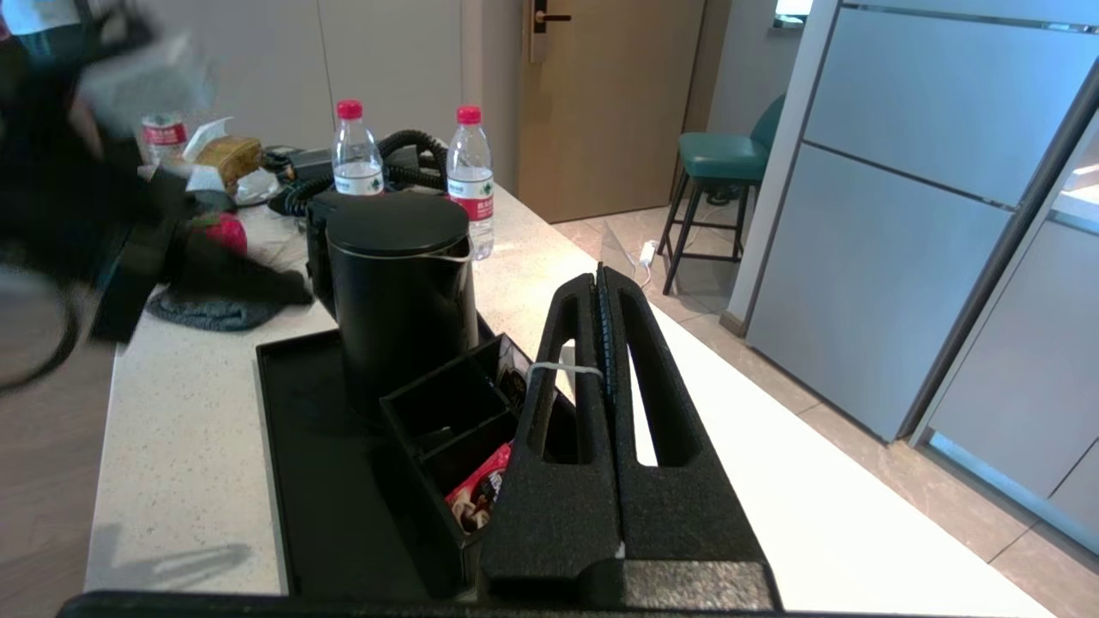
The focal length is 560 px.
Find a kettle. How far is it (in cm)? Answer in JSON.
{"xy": [391, 250], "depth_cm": 42.2}
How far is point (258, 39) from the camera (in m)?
1.979
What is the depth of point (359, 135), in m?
0.752
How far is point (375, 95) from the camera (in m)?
2.238
